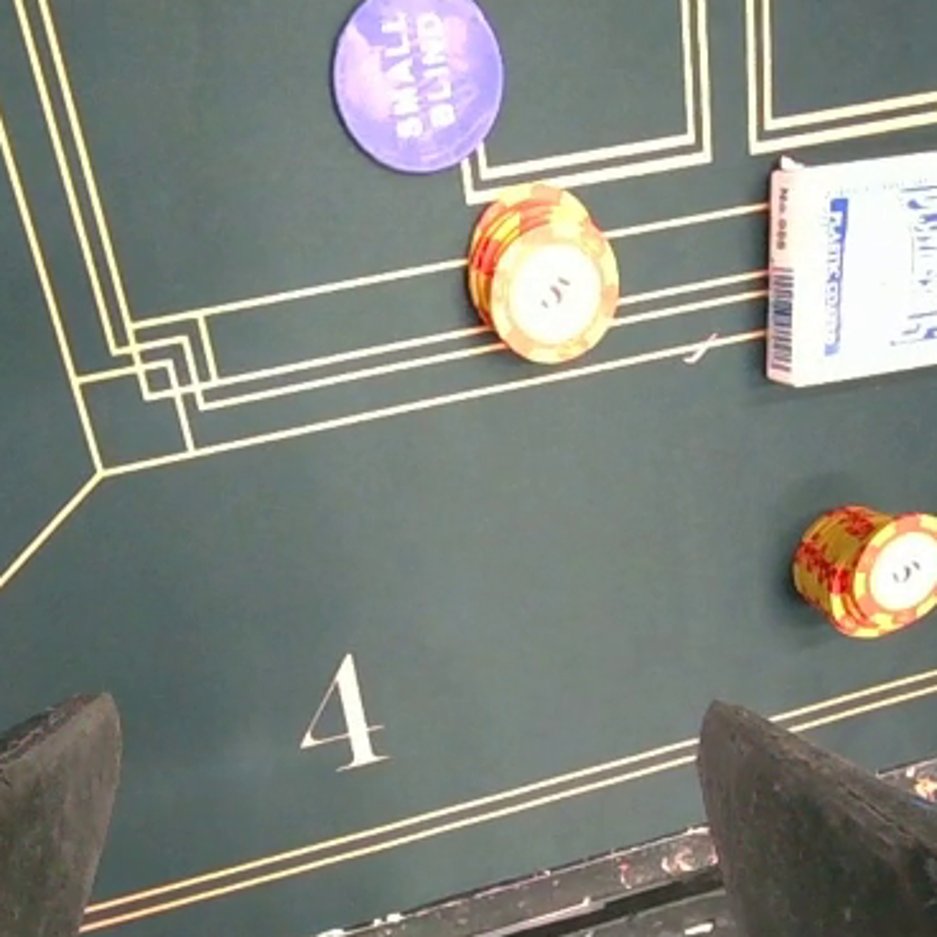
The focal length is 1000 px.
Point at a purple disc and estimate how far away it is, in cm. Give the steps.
Position in the image: (418, 52)
Edge pixels: (334, 77), (502, 77)
Span in pixels = 502 - 334 = 168 px
True span ≈ 4.7 cm
Depth = focal length * true span / span in pixels = 1000 * 4.7 / 168 = 28.0 cm
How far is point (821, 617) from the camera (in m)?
0.379
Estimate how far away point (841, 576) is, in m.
0.341
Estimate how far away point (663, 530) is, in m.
0.349
